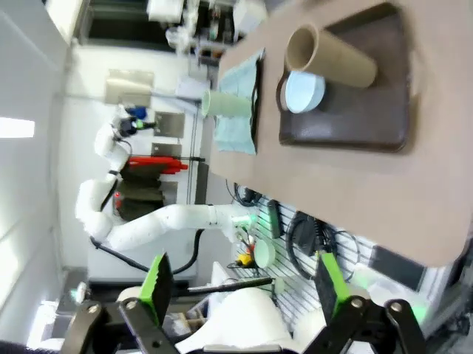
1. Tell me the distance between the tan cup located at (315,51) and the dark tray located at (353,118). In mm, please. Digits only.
189
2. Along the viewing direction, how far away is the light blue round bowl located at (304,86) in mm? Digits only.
556
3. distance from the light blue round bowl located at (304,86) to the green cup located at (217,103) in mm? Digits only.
367
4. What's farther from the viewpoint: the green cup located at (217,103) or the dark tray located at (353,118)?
green cup
